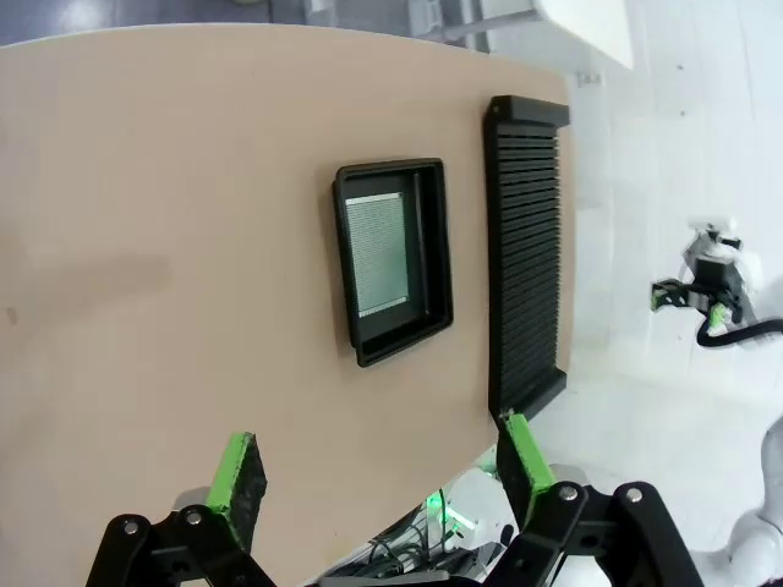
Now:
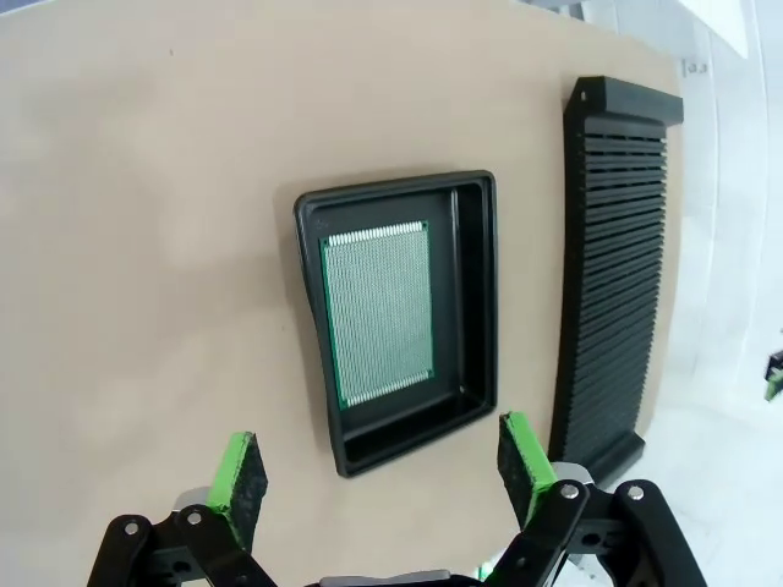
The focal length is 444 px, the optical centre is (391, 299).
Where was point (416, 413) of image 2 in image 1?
[400, 327]
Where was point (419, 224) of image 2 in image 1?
[396, 193]
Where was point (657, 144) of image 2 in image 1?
[550, 141]
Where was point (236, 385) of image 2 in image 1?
[290, 299]
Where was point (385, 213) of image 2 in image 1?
[377, 186]
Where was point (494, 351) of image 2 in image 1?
[449, 279]
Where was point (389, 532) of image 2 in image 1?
[385, 433]
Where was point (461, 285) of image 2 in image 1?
[423, 236]
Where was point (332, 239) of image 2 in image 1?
[349, 200]
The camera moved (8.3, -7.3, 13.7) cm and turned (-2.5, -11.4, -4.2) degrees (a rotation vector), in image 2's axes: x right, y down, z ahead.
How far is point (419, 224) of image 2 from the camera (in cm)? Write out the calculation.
In image 1: (396, 193)
Lens distortion: small
Without the rotation = (396, 193) rotated by (2.5, 11.4, 4.2) degrees = (495, 173)
Parallax in x = 495 − 419 = 76 px
Pixels from centre = 495 − 391 = 104 px
Depth = (focal length × move right − pixels from centre × move ahead) / parallax = (444 × 8.3 − 104 × 13.7) / 76 = (3685.2 − 1424.8) / 76 = 2260.4 / 76 = 29.7 cm
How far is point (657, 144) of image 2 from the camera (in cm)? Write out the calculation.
In image 1: (550, 141)
Lens distortion: too large to triangulate
Depth ≈ 39.9 cm
